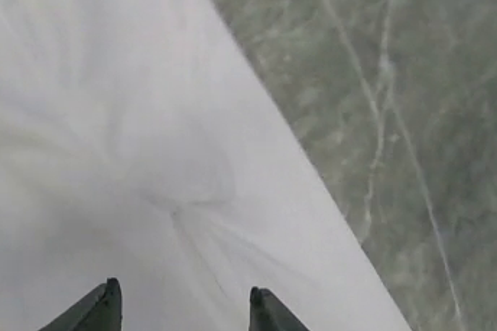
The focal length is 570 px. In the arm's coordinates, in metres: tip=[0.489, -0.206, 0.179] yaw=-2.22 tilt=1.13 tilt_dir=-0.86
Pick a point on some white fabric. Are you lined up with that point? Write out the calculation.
White fabric: at (16, 44)
Spot straight below the gripper: (69, 321)
Offset right in the image ≈ -0.040 m
Offset up in the image ≈ 0.148 m
Image right, in the arm's axes = (cos(yaw), sin(yaw)) = (cos(-2.22), sin(-2.22)) = (-0.605, -0.797)
Image up, in the arm's axes = (-sin(yaw), cos(yaw)) = (0.797, -0.605)
Move = offset right * image right + offset up * image up = -0.040 * (-0.605, -0.797) + 0.148 * (0.797, -0.605) = (0.142, -0.058) m
Goal = tip + move = (0.489, -0.206) + (0.142, -0.058) = (0.631, -0.264) m
Length of the move = sqrt(0.142^2 + (-0.058)^2) = 0.153 m
Lined up (within 0.02 m)? 0.153 >= 0.02, so no
